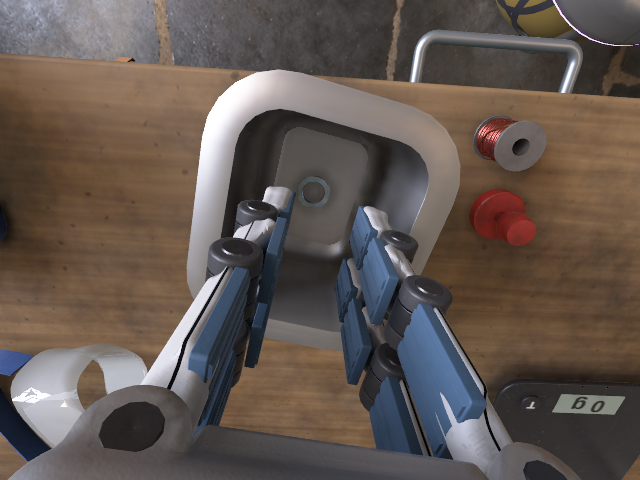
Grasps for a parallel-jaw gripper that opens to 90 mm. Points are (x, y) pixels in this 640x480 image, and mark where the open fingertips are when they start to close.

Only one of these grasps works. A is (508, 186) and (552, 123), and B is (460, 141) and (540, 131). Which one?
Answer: B

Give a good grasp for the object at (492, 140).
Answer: [[479, 176], [521, 98]]

